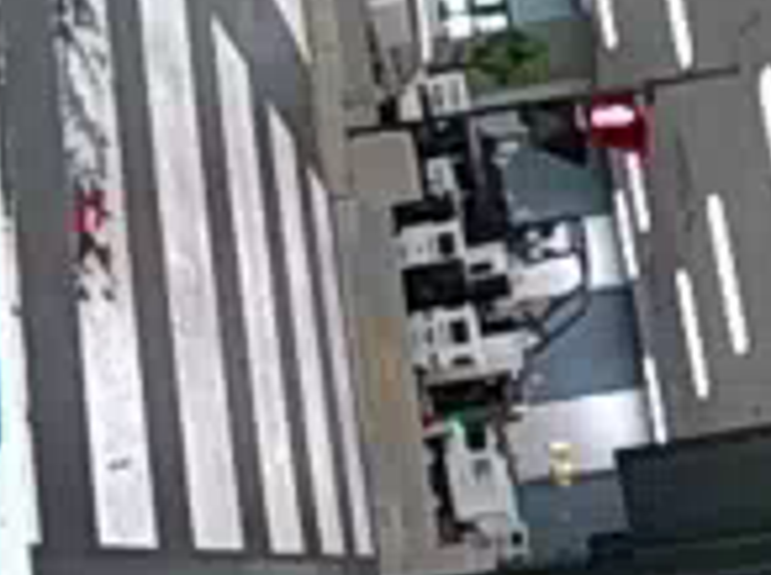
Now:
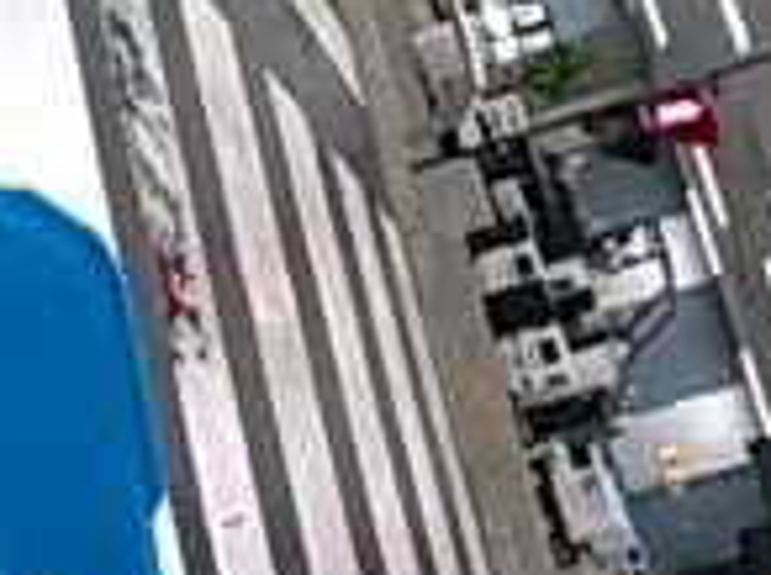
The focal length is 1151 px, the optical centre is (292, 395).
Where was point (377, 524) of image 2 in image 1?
[266, 482]
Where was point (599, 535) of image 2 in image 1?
[485, 517]
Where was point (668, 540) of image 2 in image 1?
[550, 530]
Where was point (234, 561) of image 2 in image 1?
[115, 503]
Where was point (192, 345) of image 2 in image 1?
[100, 284]
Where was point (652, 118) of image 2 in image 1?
[586, 119]
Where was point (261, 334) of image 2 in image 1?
[172, 281]
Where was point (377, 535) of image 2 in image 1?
[264, 493]
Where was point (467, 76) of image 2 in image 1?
[414, 48]
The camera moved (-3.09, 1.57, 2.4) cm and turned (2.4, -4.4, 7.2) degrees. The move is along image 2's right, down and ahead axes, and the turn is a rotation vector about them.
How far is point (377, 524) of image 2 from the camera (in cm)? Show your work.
Match in image 1: (266, 482)
Lens distortion: small
Without the rotation = (266, 482) rotated by (-2.4, 4.4, -7.2) degrees = (369, 528)
Disparity in x = 369 - 377 = -8 px, too small to triangulate
Depth ~ 431.0 cm
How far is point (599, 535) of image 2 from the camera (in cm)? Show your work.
Match in image 1: (485, 517)
Lens distortion: small
Without the rotation = (485, 517) rotated by (-2.4, 4.4, -7.2) degrees = (595, 537)
Disparity in x = 595 - 599 = -4 px, too small to triangulate
Depth ~ 923.0 cm
